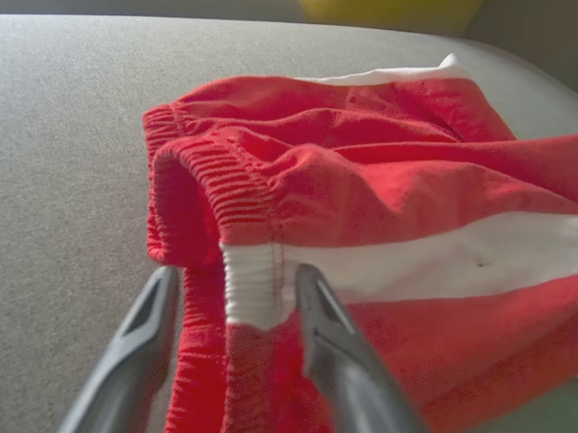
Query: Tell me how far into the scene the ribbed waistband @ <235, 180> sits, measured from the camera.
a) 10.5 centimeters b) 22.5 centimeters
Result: a
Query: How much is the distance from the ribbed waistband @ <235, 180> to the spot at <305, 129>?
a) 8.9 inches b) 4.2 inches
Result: b
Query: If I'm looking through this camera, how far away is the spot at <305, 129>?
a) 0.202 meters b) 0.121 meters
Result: a
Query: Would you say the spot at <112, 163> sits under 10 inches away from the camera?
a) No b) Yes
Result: b
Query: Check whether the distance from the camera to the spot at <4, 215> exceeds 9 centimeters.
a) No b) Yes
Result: b
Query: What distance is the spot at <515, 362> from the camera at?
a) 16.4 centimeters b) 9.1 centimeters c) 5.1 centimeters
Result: a
